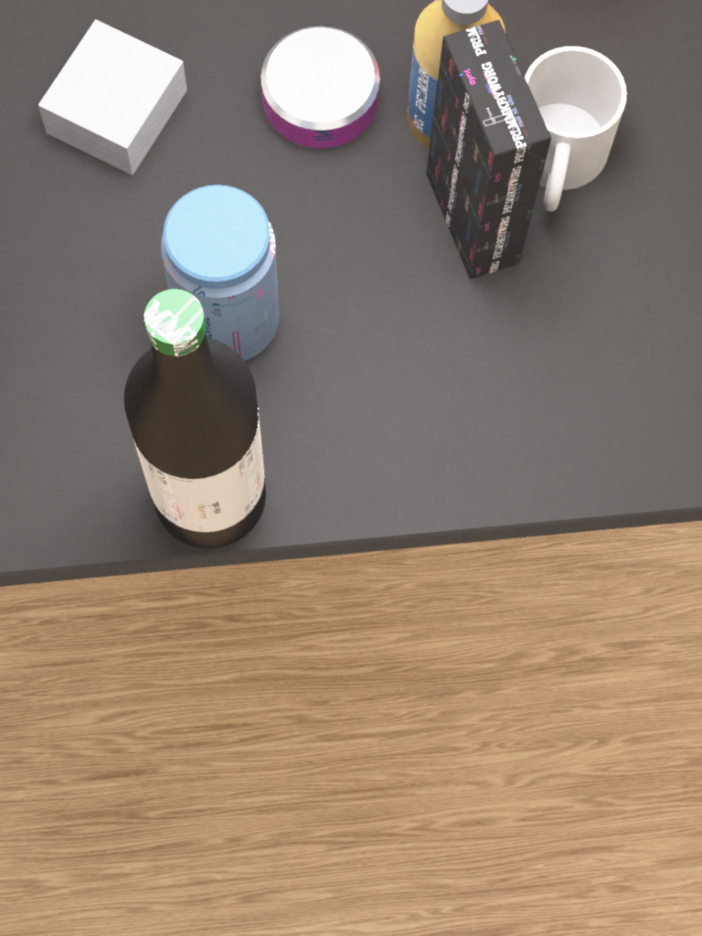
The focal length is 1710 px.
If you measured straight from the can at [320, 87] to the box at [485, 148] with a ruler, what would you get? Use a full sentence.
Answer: The distance of the can at [320, 87] from the box at [485, 148] is about 0.208 meters.
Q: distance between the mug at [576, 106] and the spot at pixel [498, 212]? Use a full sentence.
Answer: The distance of the mug at [576, 106] from the spot at pixel [498, 212] is about 0.177 meters.
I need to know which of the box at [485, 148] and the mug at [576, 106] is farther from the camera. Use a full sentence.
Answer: Out of the box at [485, 148] and the mug at [576, 106], the one further from the camera is the mug.
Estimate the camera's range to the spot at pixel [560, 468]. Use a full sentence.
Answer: The spot at pixel [560, 468] sits 1.165 meters from the camera.
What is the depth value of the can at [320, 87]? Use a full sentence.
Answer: Relative to the camera, the can at [320, 87] sits at a depth of 1.215 meters.
